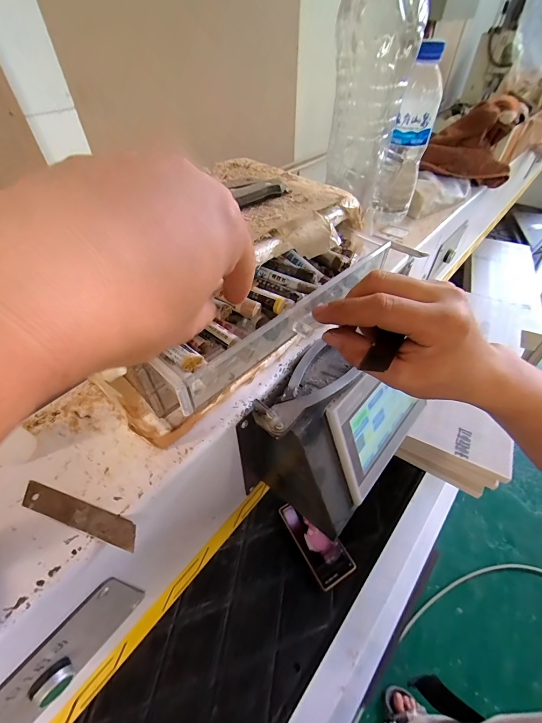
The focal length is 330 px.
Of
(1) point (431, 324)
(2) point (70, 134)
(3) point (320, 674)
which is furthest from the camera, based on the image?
(2) point (70, 134)

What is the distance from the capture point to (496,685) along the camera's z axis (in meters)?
1.090

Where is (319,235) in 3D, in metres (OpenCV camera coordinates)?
(0.038, -0.097, 0.252)

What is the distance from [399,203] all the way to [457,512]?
57.79 inches

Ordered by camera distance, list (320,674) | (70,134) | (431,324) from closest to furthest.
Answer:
(431,324) → (320,674) → (70,134)

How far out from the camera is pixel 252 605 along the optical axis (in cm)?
57.9

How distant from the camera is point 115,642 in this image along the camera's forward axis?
0.341m

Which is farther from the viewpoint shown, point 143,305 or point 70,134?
point 70,134

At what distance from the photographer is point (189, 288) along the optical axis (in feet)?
0.393

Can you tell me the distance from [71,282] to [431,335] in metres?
0.197

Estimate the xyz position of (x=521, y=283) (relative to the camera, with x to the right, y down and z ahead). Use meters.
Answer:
(1.019, -0.316, 1.322)

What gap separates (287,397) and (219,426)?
0.225 feet

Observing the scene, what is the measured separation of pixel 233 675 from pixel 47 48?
158.8 cm

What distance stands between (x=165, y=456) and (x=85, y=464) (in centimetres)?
6.5

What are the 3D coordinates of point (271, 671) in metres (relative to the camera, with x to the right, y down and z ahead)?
(0.001, 0.499, 0.524)

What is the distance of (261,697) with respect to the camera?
507 mm

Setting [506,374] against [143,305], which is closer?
[143,305]

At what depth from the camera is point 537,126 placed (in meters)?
0.703

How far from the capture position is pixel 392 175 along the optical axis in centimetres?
49.4

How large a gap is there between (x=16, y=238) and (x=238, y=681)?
0.695 meters

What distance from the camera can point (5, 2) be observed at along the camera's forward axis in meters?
0.837

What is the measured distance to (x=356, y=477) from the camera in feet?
1.212

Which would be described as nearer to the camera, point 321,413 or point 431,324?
point 431,324
